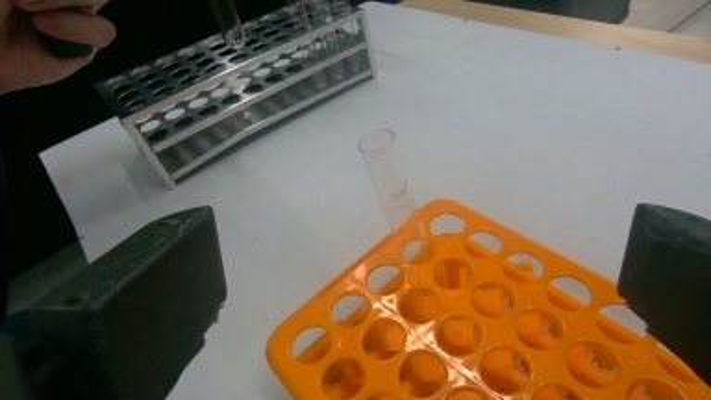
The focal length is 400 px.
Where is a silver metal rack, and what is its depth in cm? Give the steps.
Position in the image: (195, 100)
Edge pixels: (133, 136), (367, 39)
Span in the image = √((367 - 133)² + (136 - 39)²) = 253 px
Real span ≈ 23.8 cm
Depth = focal length × real span / span in the image = 400 × 23.8 / 253 = 37.6 cm
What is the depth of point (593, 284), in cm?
17.0
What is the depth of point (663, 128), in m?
0.308
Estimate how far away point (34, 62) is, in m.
0.269
